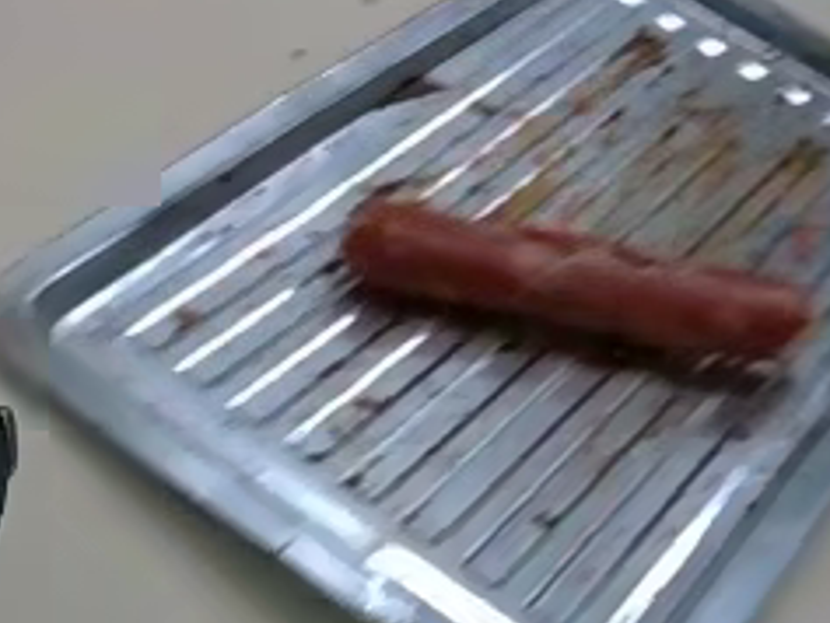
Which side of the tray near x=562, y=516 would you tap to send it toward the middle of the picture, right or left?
right
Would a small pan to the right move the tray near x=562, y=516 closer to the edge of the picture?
no
